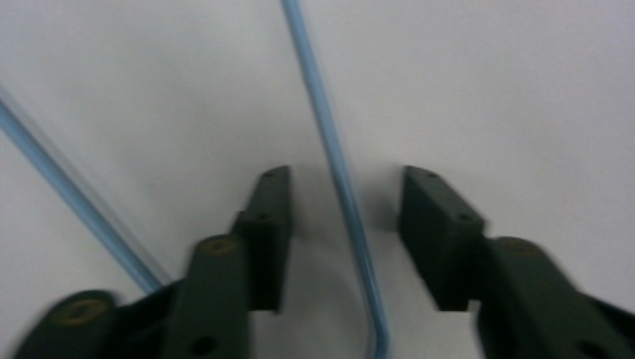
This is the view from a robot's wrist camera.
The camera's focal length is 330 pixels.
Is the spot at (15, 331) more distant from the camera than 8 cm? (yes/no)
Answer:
Yes
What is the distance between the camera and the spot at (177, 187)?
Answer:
10.9 cm
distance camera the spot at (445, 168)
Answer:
10.8 cm
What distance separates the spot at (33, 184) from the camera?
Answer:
11.0 cm
